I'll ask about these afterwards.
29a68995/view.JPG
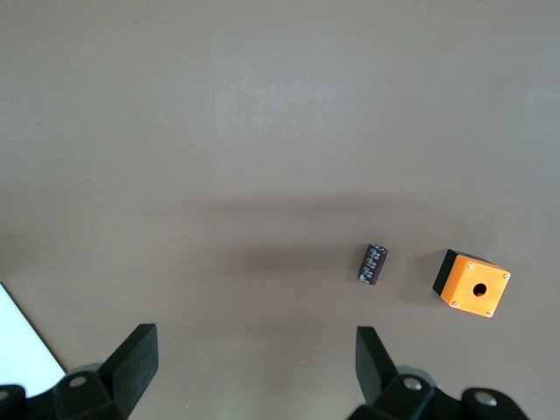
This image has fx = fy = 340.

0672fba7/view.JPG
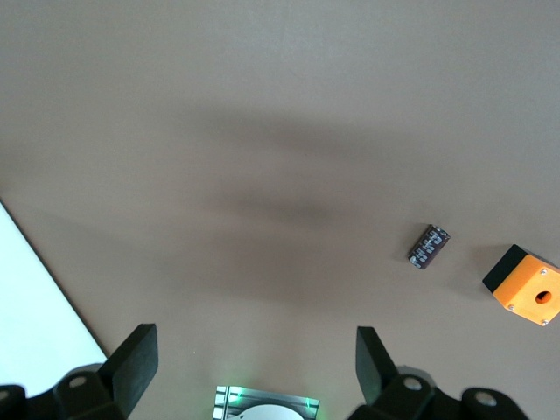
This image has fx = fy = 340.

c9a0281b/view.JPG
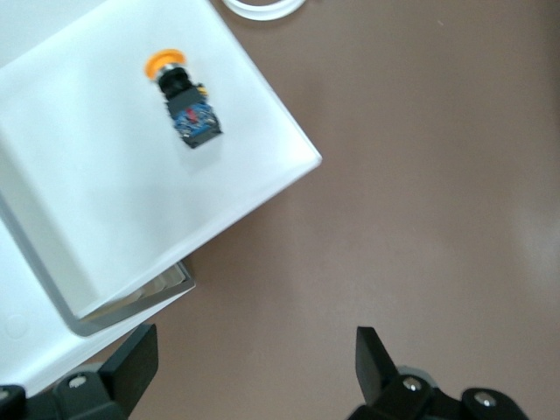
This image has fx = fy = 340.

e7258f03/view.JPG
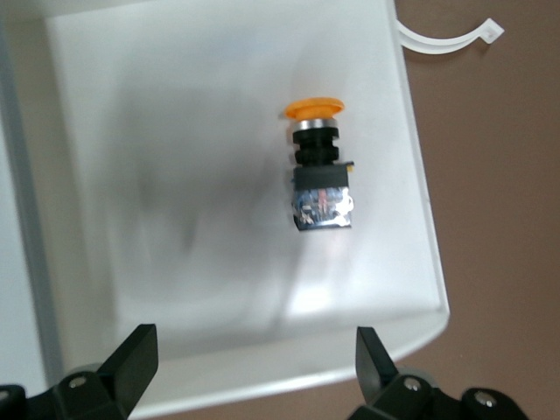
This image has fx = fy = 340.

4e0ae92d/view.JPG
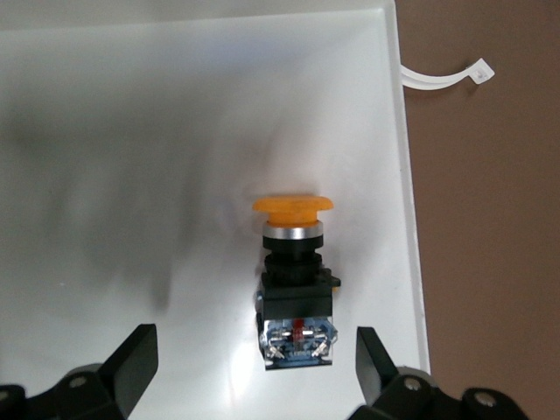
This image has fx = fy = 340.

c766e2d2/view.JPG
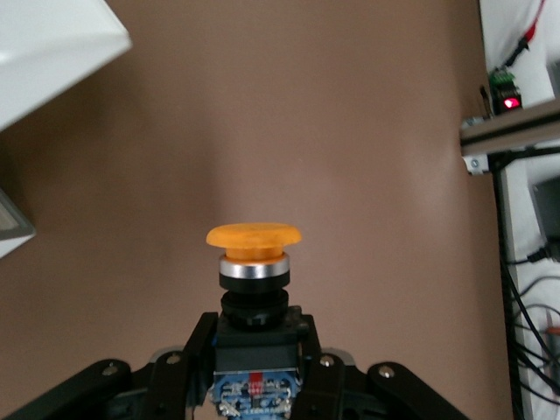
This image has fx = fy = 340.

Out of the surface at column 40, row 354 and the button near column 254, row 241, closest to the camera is the button near column 254, row 241.
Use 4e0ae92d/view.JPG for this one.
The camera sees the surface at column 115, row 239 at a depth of 17.5 cm.
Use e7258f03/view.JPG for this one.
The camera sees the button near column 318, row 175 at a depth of 20.8 cm.
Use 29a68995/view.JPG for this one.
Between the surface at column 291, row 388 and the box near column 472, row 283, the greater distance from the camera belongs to the surface at column 291, row 388.
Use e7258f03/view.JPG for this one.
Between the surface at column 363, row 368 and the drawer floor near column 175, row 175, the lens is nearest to the surface at column 363, row 368.
